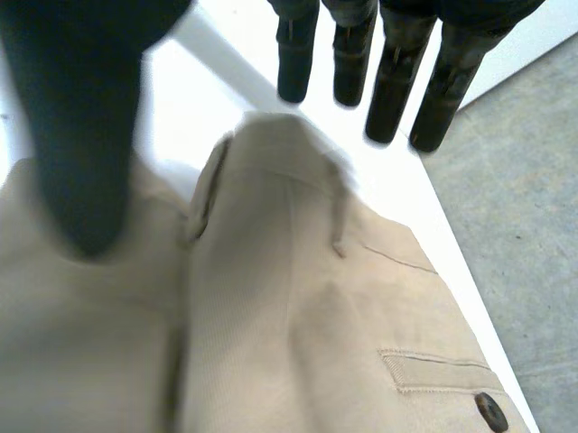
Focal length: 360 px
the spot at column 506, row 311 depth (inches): 23.3
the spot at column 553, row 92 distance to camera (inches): 27.8
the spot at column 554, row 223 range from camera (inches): 23.6
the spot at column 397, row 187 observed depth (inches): 25.3
